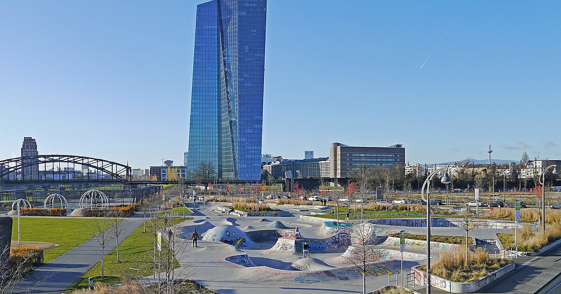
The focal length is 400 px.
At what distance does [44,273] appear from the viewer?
2252 centimetres

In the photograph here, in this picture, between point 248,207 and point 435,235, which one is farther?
point 248,207

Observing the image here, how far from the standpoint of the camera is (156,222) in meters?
26.9

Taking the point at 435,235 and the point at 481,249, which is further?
the point at 435,235

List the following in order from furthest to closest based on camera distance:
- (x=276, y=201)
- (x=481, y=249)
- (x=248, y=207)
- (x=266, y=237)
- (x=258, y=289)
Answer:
(x=276, y=201) → (x=248, y=207) → (x=266, y=237) → (x=481, y=249) → (x=258, y=289)

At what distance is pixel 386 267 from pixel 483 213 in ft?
100

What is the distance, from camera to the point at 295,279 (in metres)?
20.5

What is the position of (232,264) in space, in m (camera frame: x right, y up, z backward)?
(-2.89, -7.11, -24.33)

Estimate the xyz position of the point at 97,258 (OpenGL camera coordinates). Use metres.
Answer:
(-11.94, -7.28, -26.27)

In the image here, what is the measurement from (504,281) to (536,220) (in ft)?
74.8

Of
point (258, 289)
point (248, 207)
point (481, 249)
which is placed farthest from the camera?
point (248, 207)

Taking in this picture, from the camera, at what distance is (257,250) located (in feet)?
104

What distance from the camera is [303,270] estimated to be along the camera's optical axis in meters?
23.0

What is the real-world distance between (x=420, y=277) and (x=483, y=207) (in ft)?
138

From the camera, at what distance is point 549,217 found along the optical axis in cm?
3853

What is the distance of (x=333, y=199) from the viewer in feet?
250

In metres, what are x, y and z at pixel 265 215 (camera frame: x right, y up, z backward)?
(-1.94, -9.04, -53.31)

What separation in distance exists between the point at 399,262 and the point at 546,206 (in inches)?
1672

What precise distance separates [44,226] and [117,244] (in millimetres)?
25812

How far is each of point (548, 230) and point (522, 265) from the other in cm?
978

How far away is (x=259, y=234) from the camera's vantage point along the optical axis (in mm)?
37875

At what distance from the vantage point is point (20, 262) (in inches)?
840

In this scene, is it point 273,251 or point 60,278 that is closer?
point 60,278
